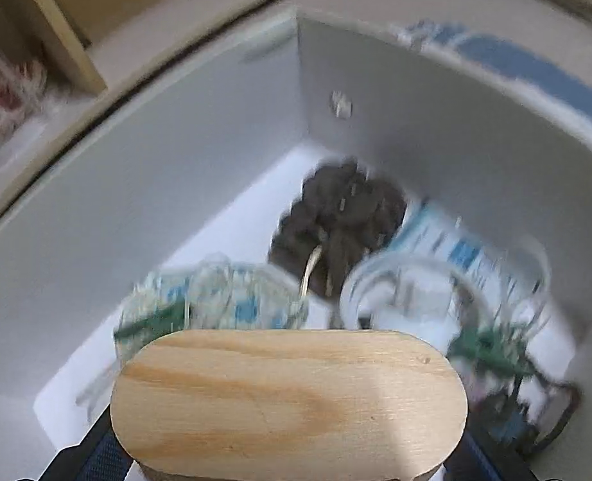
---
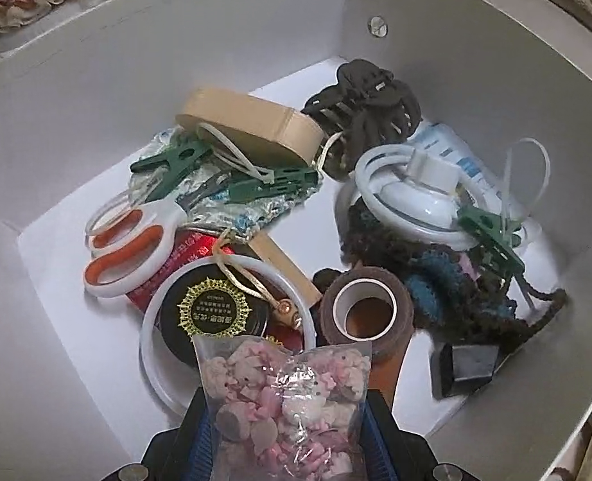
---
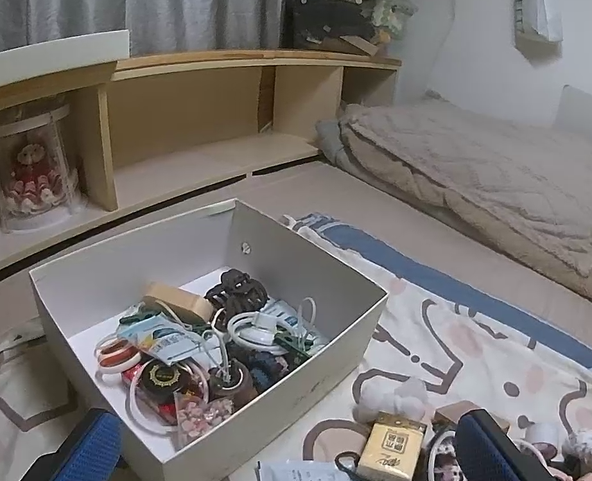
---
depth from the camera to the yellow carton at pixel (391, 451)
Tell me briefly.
Looks like 32.7 cm.
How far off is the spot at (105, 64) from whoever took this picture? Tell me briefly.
Around 56.4 cm.
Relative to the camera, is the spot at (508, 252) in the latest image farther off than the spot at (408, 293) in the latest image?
Yes
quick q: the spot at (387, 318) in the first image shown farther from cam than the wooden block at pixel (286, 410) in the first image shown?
Yes
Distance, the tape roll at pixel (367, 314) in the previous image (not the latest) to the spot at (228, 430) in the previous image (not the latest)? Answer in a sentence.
It's about 10.1 cm.
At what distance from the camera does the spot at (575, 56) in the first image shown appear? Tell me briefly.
36.9 cm, roughly.
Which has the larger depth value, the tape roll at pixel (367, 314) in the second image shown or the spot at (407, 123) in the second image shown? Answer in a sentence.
I think the spot at (407, 123) in the second image shown.
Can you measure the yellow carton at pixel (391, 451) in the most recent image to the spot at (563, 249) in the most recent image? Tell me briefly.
Approximately 66.4 cm.
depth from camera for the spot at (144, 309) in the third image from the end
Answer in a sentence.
It's roughly 22.8 cm from the lens.
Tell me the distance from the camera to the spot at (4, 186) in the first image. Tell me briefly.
Estimated at 37.0 cm.
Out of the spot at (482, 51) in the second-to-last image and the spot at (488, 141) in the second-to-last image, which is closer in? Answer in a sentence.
The spot at (482, 51) in the second-to-last image sits closer.
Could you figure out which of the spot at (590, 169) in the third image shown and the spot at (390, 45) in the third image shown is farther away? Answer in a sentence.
The spot at (390, 45) in the third image shown lies farther out.
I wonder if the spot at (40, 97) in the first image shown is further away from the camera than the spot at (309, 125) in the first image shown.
Yes
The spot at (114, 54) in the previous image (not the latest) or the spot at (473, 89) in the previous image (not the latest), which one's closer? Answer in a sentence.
It's the spot at (114, 54) in the previous image (not the latest).
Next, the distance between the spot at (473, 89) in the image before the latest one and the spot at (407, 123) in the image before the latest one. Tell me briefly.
5.6 cm or so.
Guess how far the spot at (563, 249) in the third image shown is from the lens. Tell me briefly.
Maybe 72.7 cm.
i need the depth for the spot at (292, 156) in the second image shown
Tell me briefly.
Maybe 21.8 cm.
